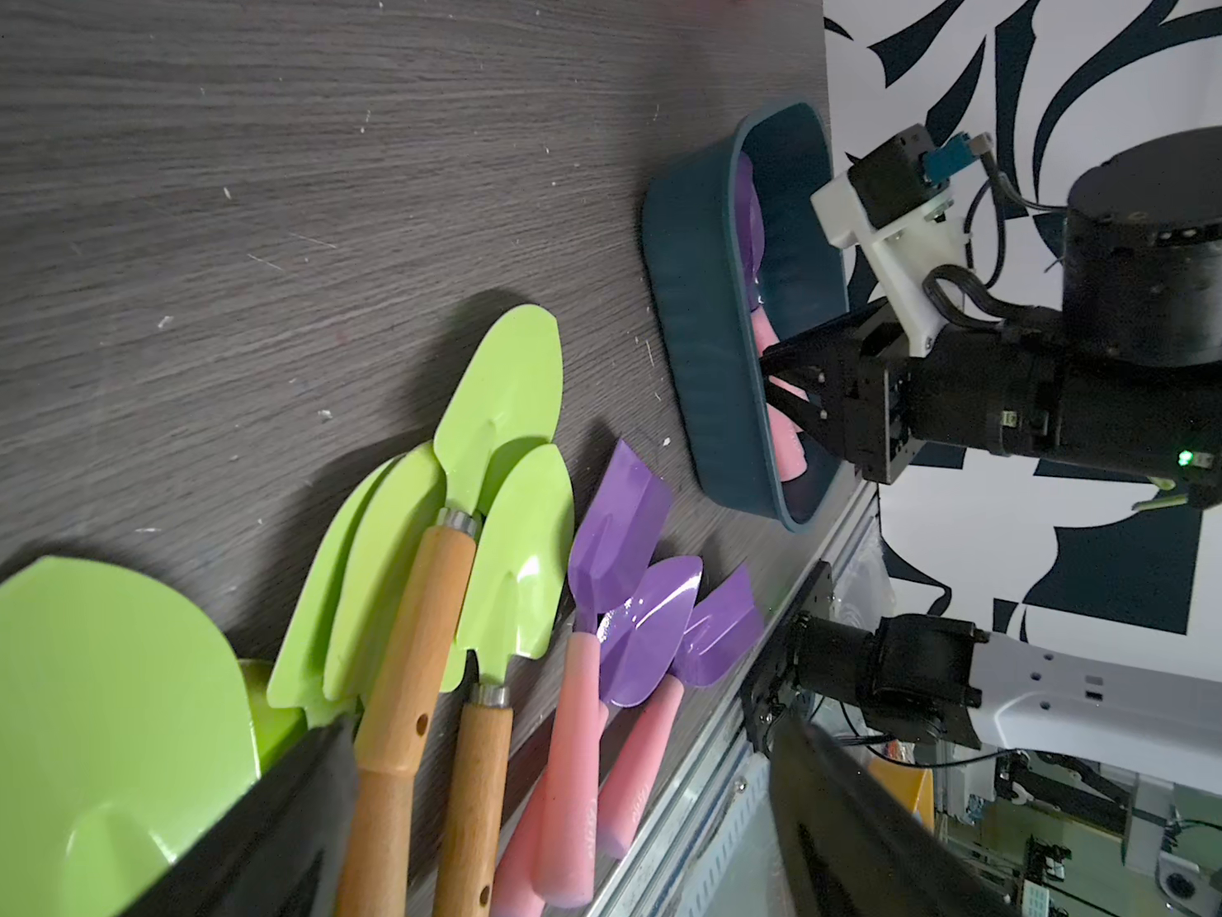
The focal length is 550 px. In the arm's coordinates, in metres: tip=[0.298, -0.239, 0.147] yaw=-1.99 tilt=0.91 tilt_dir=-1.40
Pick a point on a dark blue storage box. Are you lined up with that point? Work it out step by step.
Dark blue storage box: pixel (689, 207)
Where the gripper would land if lowered straight down: (289, 616)
Error right in the picture ~ 0.195 m
Error up in the picture ~ 0.165 m
Picture right, in the arm's axes = (cos(yaw), sin(yaw)) = (cos(-1.99), sin(-1.99)) = (-0.407, -0.913)
Picture up, in the arm's axes = (-sin(yaw), cos(yaw)) = (0.913, -0.407)
Move = error right * picture right + error up * picture up = 0.195 * (-0.407, -0.913) + 0.165 * (0.913, -0.407) = (0.071, -0.245) m
New position = tip + move = (0.298, -0.239) + (0.071, -0.245) = (0.369, -0.484) m
Length of the move = sqrt(0.071**2 + (-0.245)**2) = 0.255 m
Lined up (within 0.02 m)? 0.255 >= 0.02, so no
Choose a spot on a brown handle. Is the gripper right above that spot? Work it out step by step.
Brown handle: pixel (474, 805)
Where the gripper would land if lowered straight down: (289, 616)
Error right in the picture ~ 0.067 m
Error up in the picture ~ -0.084 m
Picture right, in the arm's axes = (cos(yaw), sin(yaw)) = (cos(-1.99), sin(-1.99)) = (-0.407, -0.913)
Picture up, in the arm's axes = (-sin(yaw), cos(yaw)) = (0.913, -0.407)
Move = error right * picture right + error up * picture up = 0.067 * (-0.407, -0.913) + (-0.084) * (0.913, -0.407) = (-0.104, -0.027) m
New position = tip + move = (0.298, -0.239) + (-0.104, -0.027) = (0.194, -0.266) m
Length of the move = sqrt((-0.104)**2 + (-0.027)**2) = 0.107 m
Lined up (within 0.02 m)? 0.107 >= 0.02, so no
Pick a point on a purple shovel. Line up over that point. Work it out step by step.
Purple shovel: pixel (728, 620)
Where the gripper would land if lowered straight down: (289, 616)
Error right in the picture ~ 0.304 m
Error up in the picture ~ -0.071 m
Picture right, in the arm's axes = (cos(yaw), sin(yaw)) = (cos(-1.99), sin(-1.99)) = (-0.407, -0.913)
Picture up, in the arm's axes = (-sin(yaw), cos(yaw)) = (0.913, -0.407)
Move = error right * picture right + error up * picture up = 0.304 * (-0.407, -0.913) + (-0.071) * (0.913, -0.407) = (-0.189, -0.249) m
New position = tip + move = (0.298, -0.239) + (-0.189, -0.249) = (0.109, -0.488) m
Length of the move = sqrt((-0.189)**2 + (-0.249)**2) = 0.313 m
Lined up already (within 0.02 m)? 0.313 >= 0.02, so no
